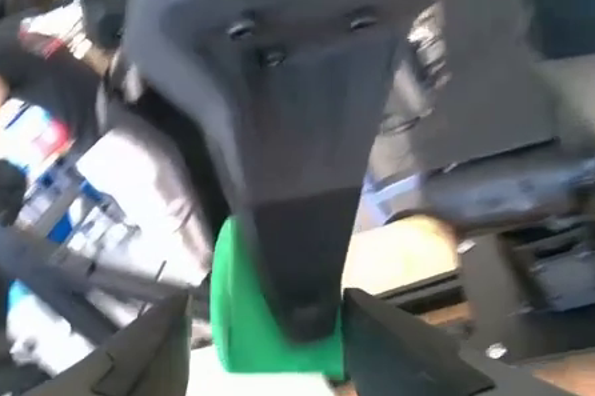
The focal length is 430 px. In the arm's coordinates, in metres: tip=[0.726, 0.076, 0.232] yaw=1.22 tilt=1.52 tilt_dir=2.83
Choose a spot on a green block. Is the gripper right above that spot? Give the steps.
Green block: pixel (240, 323)
Where the gripper would land: (277, 308)
Gap right in the picture ≈ -0.010 m
Gap up in the picture ≈ 0.002 m
Picture right, in the arm's axes = (cos(yaw), sin(yaw)) = (cos(1.22), sin(1.22)) = (0.344, 0.939)
Picture up, in the arm's axes = (-sin(yaw), cos(yaw)) = (-0.939, 0.344)
Move = gap right × picture right + gap up × picture up = -0.010 × (0.344, 0.939) + 0.002 × (-0.939, 0.344) = (-0.005, -0.009) m
Goal = tip + move = (0.726, 0.076) + (-0.005, -0.009) = (0.721, 0.067) m
Length of the move = √((-0.005)² + (-0.009)²) = 0.010 m
Lined up (within 0.02 m)? 0.010 < 0.02, so yes
